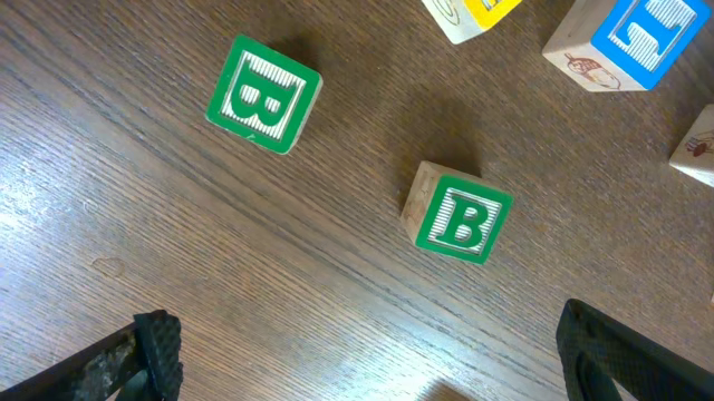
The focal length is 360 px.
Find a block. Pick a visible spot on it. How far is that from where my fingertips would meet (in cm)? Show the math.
Where the fingertips would meet: pixel (354, 329), depth: about 9.5 cm
Block: pixel (269, 87), depth: about 12.1 cm
Forward = object depth - fingertip depth = 12.1 - 9.5 = 2.6 cm
Right of the fingertips: about -2.9 cm
Down from the fingertips: about -7.2 cm
Straight-line distance = sqrt(forward^2 + right^2 + down^2) = sqrt(2.6^2 + (-2.9)^2 + (-7.2)^2) = 8.2 cm
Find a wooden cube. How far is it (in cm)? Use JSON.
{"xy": [693, 157], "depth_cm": 15.7}
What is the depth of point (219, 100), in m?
0.121
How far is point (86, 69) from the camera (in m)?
0.143
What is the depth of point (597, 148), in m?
0.163
